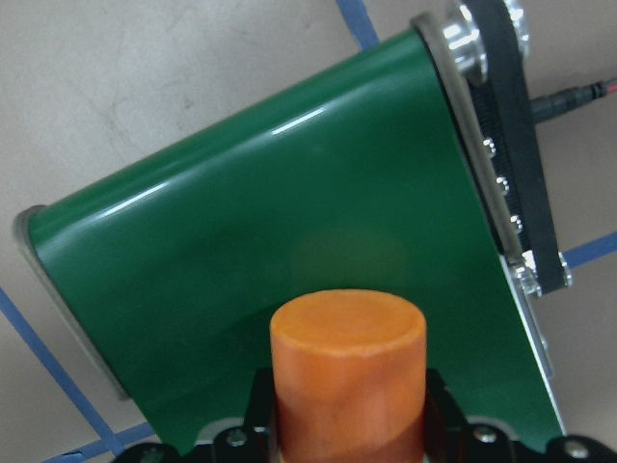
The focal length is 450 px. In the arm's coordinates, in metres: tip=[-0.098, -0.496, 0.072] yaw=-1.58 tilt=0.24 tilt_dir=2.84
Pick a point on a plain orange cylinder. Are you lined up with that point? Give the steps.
Plain orange cylinder: at (350, 346)
Spot straight below the gripper: (345, 377)
Offset right in the image ~ 0.001 m
Offset up in the image ~ 0.038 m
Image right, in the arm's axes = (cos(yaw), sin(yaw)) = (cos(-1.58), sin(-1.58)) = (-0.009, -1.000)
Image up, in the arm's axes = (-sin(yaw), cos(yaw)) = (1.000, -0.009)
Move = offset right * image right + offset up * image up = 0.001 * (-0.009, -1.000) + 0.038 * (1.000, -0.009) = (0.038, -0.001) m
Target = tip + move = (-0.098, -0.496) + (0.038, -0.001) = (-0.060, -0.497) m
Distance to move = sqrt(0.038**2 + (-0.001)**2) = 0.038 m
Lined up (within 0.02 m)? 0.038 >= 0.02, so no
